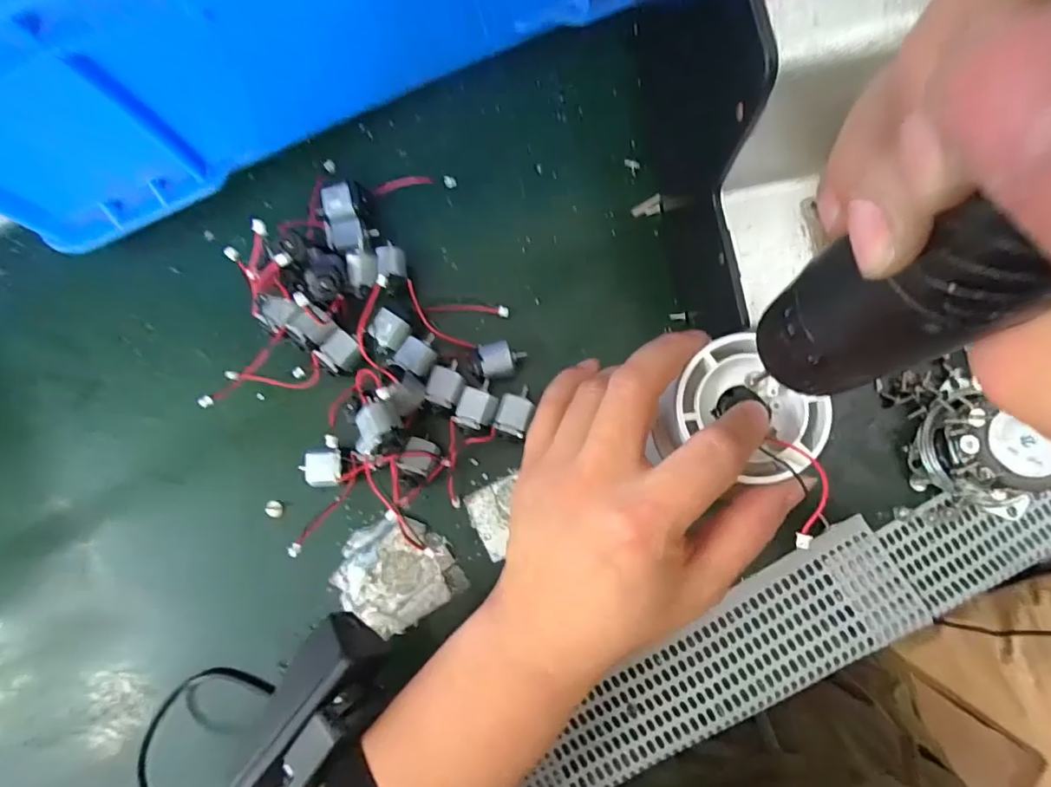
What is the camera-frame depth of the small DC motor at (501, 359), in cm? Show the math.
Opposite edges: (477, 355), (527, 355)
Physical size parallel to the image plane ≈ 2.5 cm
Size in the image = 527 - 477 = 50 px
Focal length ≈ 540 px
Distance = focal length × physical size / size in the image = 540 × 2.5 / 50 = 27.0 cm
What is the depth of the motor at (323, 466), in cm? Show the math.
Opposite edges: (299, 468), (342, 468)
Physical size parallel to the image plane ≈ 2.2 cm
Size in the image = 342 - 299 = 43 px
Distance = focal length × physical size / size in the image = 540 × 2.2 / 43 = 27.6 cm
